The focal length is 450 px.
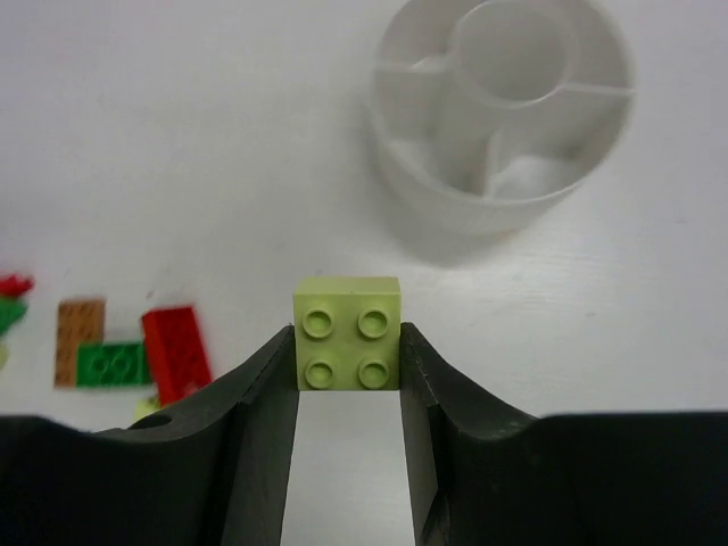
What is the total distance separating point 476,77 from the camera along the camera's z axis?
0.960ft

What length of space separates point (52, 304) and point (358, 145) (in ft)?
0.870

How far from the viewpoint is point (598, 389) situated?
1.023ft

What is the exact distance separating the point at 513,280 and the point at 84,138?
1.173 ft

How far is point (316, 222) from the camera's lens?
34.1 centimetres

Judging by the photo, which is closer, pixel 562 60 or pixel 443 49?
pixel 562 60

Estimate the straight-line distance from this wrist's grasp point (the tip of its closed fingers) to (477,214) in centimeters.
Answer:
14.3

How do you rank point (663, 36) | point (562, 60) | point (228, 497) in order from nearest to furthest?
point (228, 497) → point (562, 60) → point (663, 36)

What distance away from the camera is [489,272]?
1.078 ft

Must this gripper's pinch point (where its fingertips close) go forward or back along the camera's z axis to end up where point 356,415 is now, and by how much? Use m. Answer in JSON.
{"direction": "forward", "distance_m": 0.168}

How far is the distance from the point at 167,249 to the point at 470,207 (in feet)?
0.756

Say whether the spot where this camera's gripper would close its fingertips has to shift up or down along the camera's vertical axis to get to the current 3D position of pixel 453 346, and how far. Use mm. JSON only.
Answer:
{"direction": "down", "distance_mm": 31}

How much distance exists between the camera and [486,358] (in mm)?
319

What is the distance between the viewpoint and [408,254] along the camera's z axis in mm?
334

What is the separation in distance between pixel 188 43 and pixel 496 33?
0.260m

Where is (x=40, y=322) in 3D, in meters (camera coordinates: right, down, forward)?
(-0.249, 0.035, 0.339)

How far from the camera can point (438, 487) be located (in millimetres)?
67

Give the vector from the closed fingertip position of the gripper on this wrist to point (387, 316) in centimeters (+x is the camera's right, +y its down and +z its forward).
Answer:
(1.1, -0.8, -2.3)

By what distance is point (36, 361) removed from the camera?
0.334 metres

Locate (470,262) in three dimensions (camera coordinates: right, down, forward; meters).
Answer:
(0.076, -0.010, 0.330)

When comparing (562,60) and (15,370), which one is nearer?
(562,60)

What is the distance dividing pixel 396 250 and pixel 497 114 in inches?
5.12

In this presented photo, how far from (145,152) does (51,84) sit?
107 millimetres

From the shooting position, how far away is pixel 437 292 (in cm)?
32.8

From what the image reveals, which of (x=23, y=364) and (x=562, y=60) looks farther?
(x=23, y=364)

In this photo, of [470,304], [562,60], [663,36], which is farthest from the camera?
[663,36]

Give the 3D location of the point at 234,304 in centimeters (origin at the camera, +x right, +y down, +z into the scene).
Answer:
(-9.8, 2.1, 33.4)
